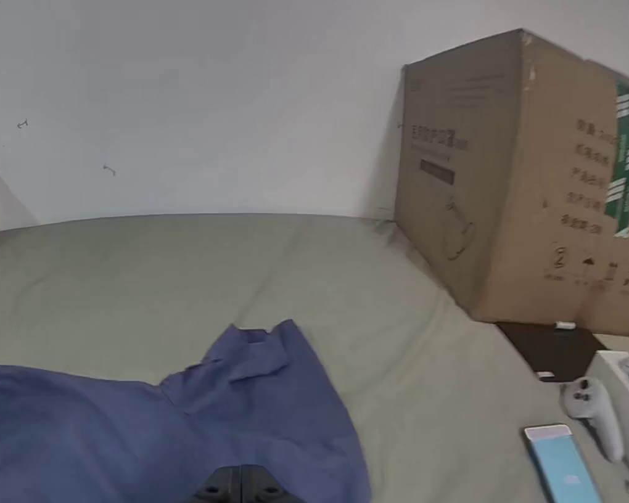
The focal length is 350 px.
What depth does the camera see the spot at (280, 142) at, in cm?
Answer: It's 105.9 centimetres away.
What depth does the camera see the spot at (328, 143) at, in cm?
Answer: It's 107.4 centimetres away.
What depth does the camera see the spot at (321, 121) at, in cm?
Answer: It's 104.8 centimetres away.
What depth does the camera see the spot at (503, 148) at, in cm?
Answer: It's 53.1 centimetres away.
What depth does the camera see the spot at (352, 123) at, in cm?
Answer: It's 105.7 centimetres away.
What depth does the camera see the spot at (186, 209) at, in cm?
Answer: It's 110.0 centimetres away.
